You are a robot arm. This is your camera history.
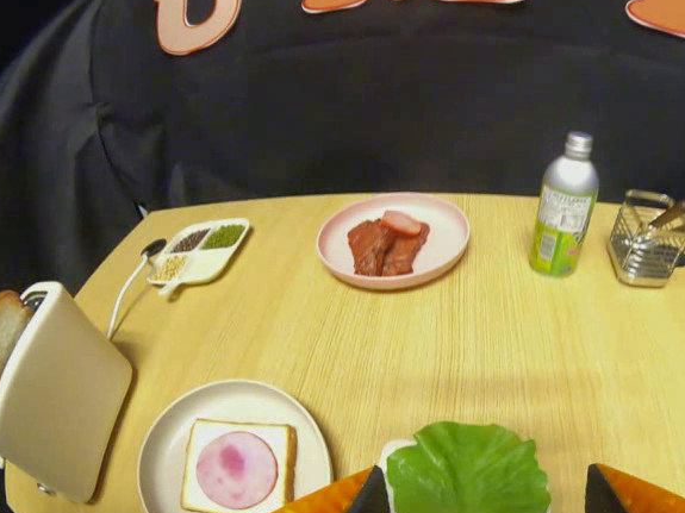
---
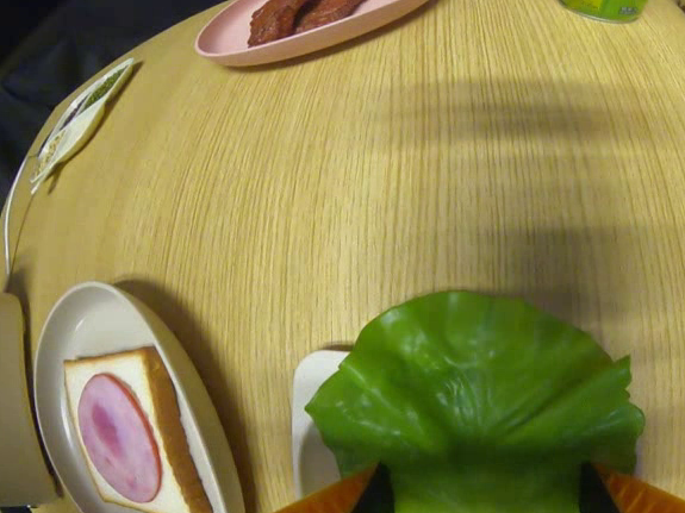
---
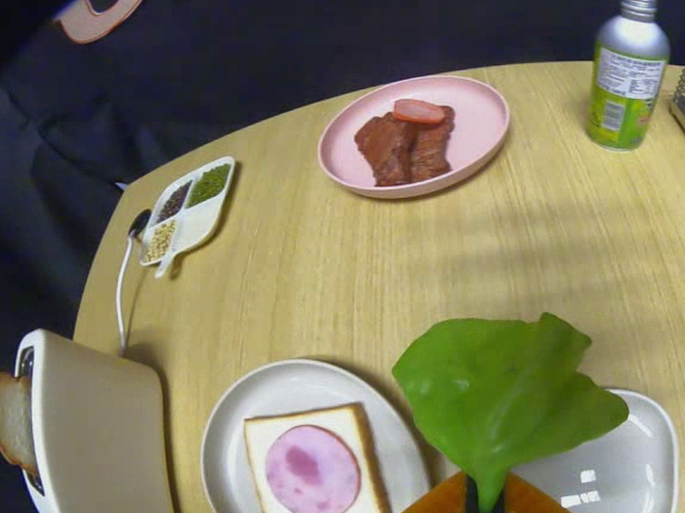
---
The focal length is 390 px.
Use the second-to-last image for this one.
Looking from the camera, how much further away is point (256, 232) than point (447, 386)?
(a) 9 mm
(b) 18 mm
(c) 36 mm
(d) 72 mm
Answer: d
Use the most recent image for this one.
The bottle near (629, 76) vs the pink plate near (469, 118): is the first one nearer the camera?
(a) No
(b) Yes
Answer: b
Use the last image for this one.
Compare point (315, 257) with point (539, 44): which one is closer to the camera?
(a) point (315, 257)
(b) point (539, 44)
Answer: a
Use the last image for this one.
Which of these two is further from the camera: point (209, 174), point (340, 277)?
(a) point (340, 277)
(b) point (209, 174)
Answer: b
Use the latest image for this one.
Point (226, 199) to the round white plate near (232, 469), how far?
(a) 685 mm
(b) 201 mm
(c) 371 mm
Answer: c
